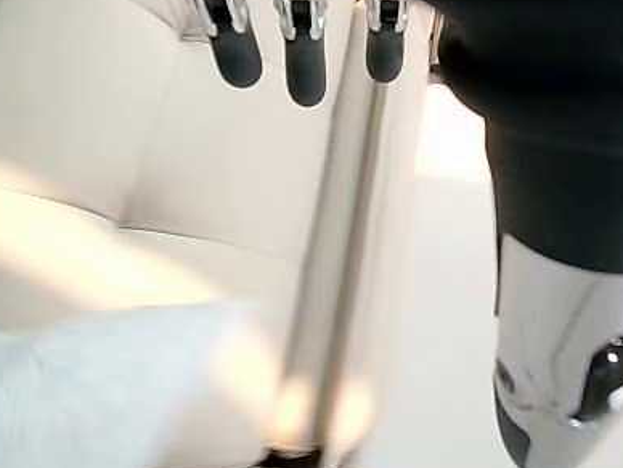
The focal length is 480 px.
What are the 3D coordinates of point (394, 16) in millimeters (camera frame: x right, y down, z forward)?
(29, -78, 166)

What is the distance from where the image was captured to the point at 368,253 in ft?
1.873

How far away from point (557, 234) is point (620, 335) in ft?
0.122

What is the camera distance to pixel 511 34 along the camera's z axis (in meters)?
0.059

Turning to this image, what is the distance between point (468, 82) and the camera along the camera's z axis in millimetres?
71

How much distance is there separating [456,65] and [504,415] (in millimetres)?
130

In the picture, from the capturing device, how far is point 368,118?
626 mm

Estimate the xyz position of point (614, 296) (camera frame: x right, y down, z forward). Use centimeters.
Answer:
(6.6, 1.4, 10.0)

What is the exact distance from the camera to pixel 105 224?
46.9 centimetres

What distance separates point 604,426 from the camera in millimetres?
142

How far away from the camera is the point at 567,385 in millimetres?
130

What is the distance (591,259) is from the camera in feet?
0.312

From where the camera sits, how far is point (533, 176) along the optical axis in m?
0.084

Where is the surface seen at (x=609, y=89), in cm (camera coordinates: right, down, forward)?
(3.8, -1.9, 5.7)
